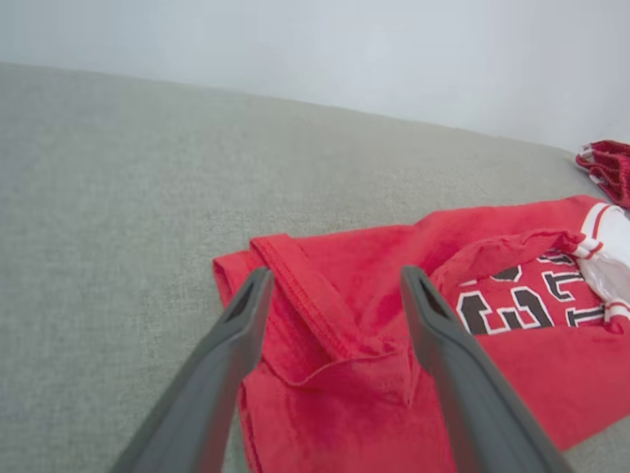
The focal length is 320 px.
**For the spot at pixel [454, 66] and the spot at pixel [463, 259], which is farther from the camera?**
the spot at pixel [454, 66]

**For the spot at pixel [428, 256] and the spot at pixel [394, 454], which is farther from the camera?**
the spot at pixel [428, 256]

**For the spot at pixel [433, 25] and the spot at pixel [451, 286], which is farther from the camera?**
the spot at pixel [433, 25]

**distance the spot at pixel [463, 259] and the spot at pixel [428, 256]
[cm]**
2.3 centimeters

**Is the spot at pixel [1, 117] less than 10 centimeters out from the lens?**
no

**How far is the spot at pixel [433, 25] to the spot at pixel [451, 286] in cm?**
52.6 centimeters

